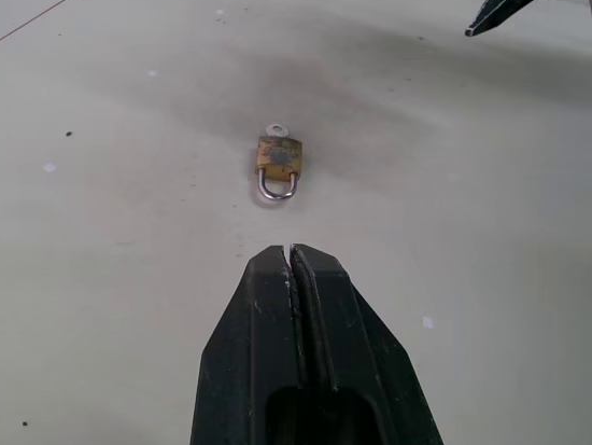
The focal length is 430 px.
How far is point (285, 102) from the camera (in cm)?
25.4
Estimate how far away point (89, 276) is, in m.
0.174
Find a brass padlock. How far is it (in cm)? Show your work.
Pixel: (280, 152)
Edge pixels: (257, 161), (301, 164)
Size in pixels = sqrt((301 - 257)^2 + (164 - 161)^2) = 44 px
Real size ≈ 2.2 cm
Distance = focal length * real size / size in pixels = 430 * 2.2 / 44 = 21.5 cm
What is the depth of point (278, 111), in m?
0.249
